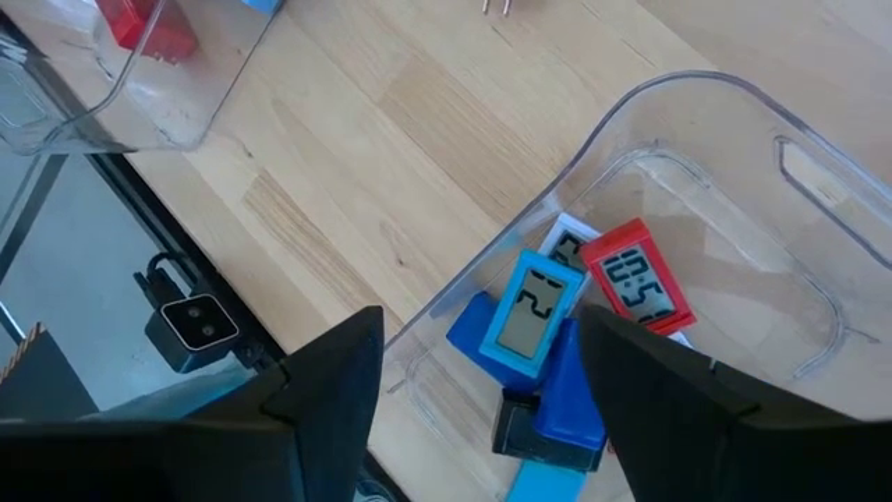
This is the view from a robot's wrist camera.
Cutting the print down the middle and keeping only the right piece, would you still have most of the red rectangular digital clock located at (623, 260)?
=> yes
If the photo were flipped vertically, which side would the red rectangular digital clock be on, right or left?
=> right
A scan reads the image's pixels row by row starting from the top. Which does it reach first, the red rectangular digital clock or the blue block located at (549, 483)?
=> the red rectangular digital clock
